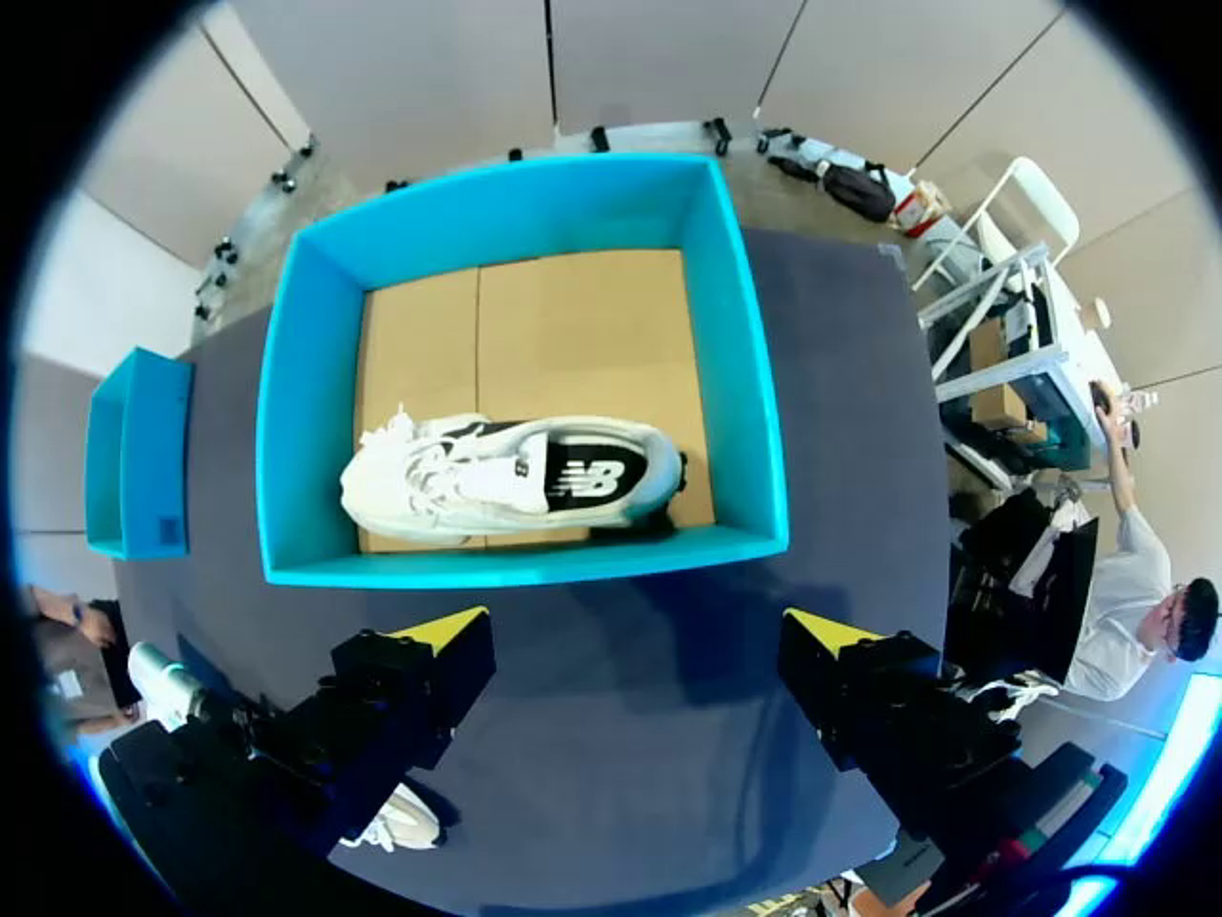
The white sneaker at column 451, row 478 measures 0.073 m across.
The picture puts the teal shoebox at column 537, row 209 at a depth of 0.288 m.
